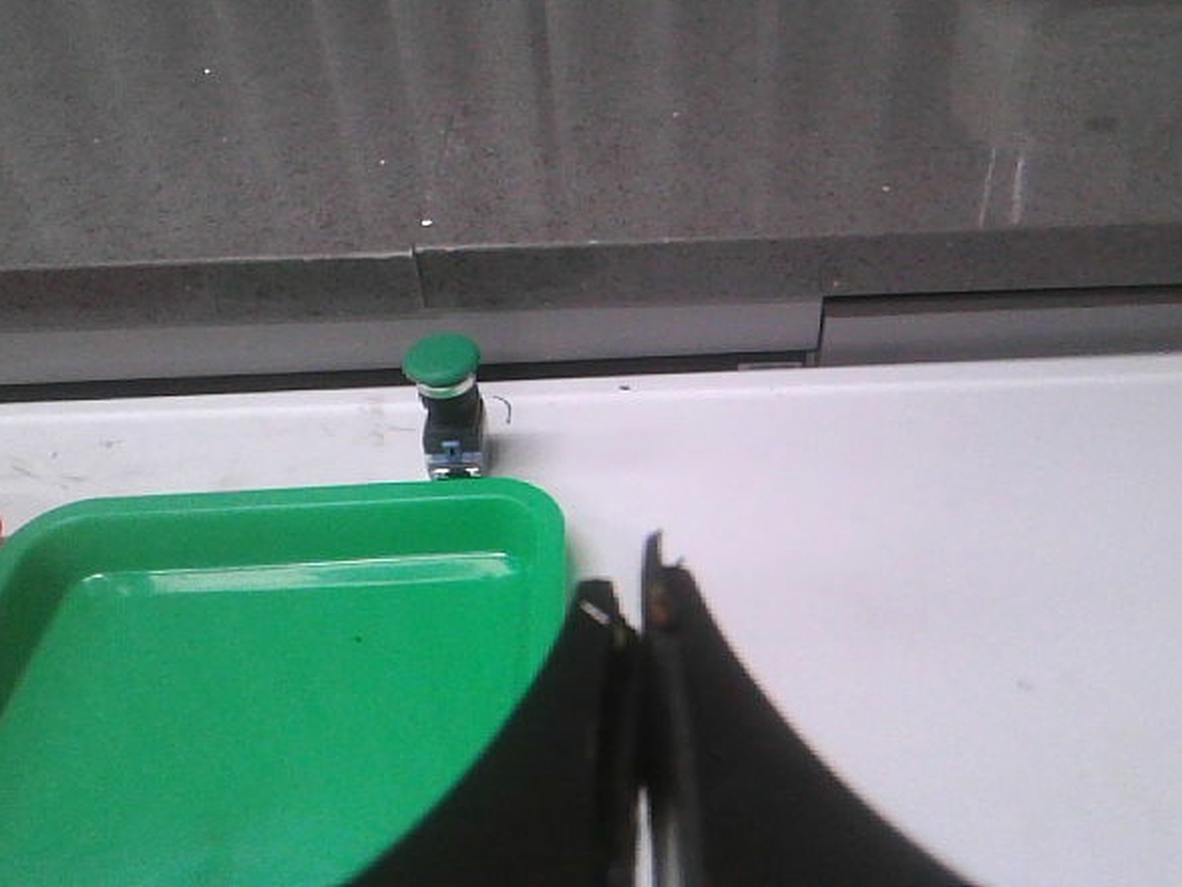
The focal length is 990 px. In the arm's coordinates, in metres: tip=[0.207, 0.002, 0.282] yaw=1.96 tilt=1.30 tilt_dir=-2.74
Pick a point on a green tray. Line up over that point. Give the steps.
Green tray: pixel (264, 708)
Spot straight below the gripper: below the image
Error right in the image ≈ -0.173 m
Error up in the image ≈ 0.182 m
Image right, in the arm's axes = (cos(yaw), sin(yaw)) = (cos(1.96), sin(1.96)) = (-0.379, 0.925)
Image up, in the arm's axes = (-sin(yaw), cos(yaw)) = (-0.925, -0.379)
Move = error right × image right + error up × image up = -0.173 × (-0.379, 0.925) + 0.182 × (-0.925, -0.379) = (-0.103, -0.229) m
Target = tip + move = (0.207, 0.002) + (-0.103, -0.229) = (0.104, -0.227) m
Length of the move = √((-0.103)² + (-0.229)²) = 0.251 m
Lined up already (within 0.02 m)? 0.251 ≥ 0.02, so no
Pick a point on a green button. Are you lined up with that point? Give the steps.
Green button: pixel (449, 399)
Spot straight below the gripper: below the image
Error right in the image ≈ -0.104 m
Error up in the image ≈ 0.316 m
Image right, in the arm's axes = (cos(yaw), sin(yaw)) = (cos(1.96), sin(1.96)) = (-0.379, 0.925)
Image up, in the arm's axes = (-sin(yaw), cos(yaw)) = (-0.925, -0.379)
Move = error right × image right + error up × image up = -0.104 × (-0.379, 0.925) + 0.316 × (-0.925, -0.379) = (-0.253, -0.216) m
Target = tip + move = (0.207, 0.002) + (-0.253, -0.216) = (-0.046, -0.214) m
Length of the move = √((-0.253)² + (-0.216)²) = 0.333 m
Lined up (within 0.02 m)? 0.333 ≥ 0.02, so no
